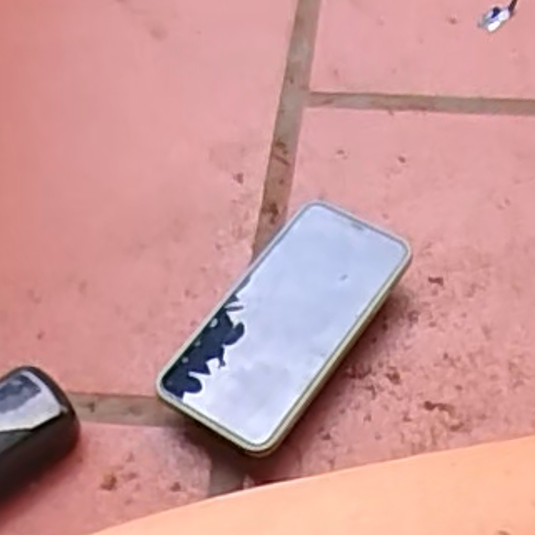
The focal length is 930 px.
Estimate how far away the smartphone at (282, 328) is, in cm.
52.1
